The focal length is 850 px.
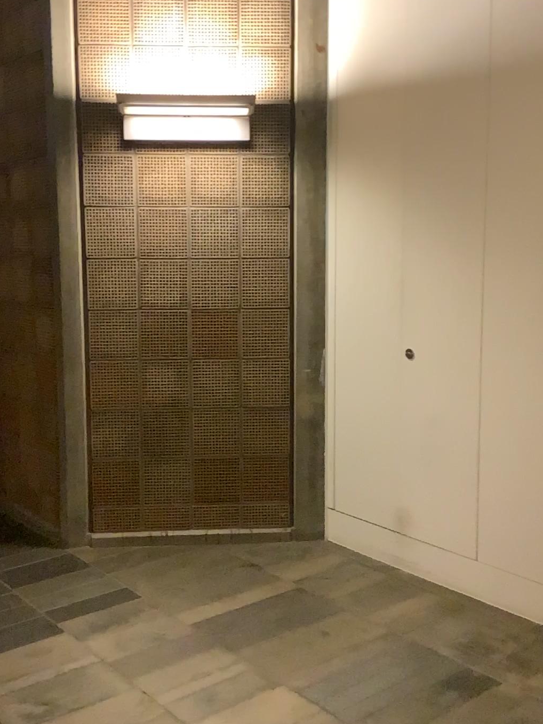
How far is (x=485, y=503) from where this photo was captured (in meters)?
3.62

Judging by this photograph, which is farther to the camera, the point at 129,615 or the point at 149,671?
the point at 129,615

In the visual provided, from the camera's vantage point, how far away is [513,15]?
328 centimetres

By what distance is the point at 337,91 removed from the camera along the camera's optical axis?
160 inches

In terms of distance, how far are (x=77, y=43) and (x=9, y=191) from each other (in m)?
0.95

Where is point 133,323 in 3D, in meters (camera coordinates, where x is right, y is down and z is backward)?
(-0.68, -0.19, -4.18)

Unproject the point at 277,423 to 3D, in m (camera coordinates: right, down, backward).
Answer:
(0.03, 0.31, -4.33)

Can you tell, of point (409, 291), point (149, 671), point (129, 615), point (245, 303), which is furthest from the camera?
point (245, 303)

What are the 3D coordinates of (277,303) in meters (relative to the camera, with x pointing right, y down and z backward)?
(0.03, -0.29, -4.24)

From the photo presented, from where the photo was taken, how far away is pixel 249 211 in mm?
4166

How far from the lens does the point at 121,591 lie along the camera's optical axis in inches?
147

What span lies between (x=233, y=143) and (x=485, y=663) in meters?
2.54

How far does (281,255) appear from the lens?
4213mm

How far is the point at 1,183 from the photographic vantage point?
4569mm

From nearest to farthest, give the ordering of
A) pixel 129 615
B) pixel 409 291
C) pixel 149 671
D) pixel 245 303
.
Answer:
pixel 149 671, pixel 129 615, pixel 409 291, pixel 245 303

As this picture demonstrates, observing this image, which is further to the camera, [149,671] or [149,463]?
[149,463]

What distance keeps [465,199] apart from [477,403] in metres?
0.86

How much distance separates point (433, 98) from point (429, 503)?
1774 mm

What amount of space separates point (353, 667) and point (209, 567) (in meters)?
1.11

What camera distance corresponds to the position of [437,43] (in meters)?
3.58

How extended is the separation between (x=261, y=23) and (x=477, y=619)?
2.86 m

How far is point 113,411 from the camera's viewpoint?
13.9ft
